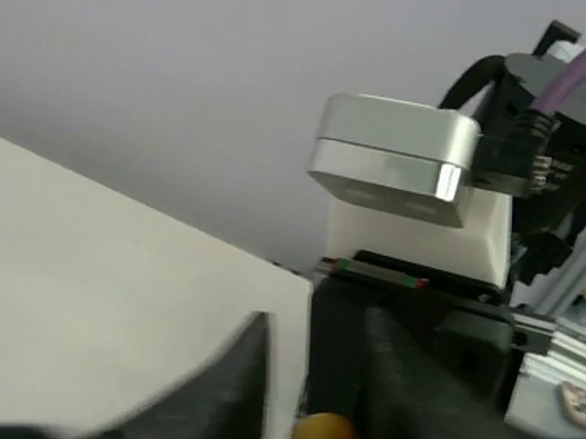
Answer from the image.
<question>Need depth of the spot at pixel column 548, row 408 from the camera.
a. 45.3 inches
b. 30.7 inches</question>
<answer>b</answer>
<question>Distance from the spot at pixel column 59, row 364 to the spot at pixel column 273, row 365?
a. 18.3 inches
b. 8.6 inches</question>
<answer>b</answer>
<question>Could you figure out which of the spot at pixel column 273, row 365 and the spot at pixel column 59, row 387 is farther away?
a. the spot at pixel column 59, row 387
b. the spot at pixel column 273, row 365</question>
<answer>b</answer>
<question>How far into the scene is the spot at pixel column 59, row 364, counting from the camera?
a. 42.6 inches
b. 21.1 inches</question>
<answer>b</answer>
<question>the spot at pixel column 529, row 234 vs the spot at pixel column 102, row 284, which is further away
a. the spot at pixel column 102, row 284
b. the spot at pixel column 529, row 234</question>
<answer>a</answer>
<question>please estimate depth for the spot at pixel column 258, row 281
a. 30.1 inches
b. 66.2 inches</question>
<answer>a</answer>
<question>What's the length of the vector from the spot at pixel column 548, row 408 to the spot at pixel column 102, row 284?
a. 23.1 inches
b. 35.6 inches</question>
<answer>a</answer>
